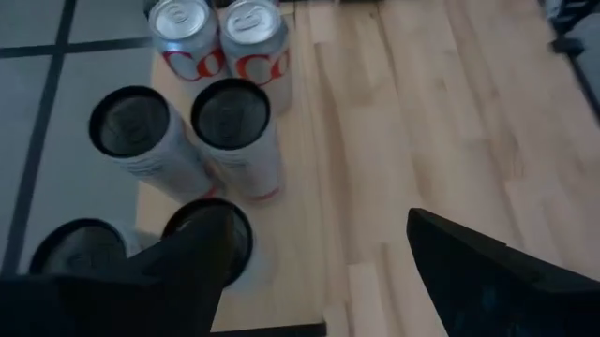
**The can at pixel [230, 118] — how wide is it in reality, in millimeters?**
49

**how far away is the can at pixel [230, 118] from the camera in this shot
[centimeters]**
20.3

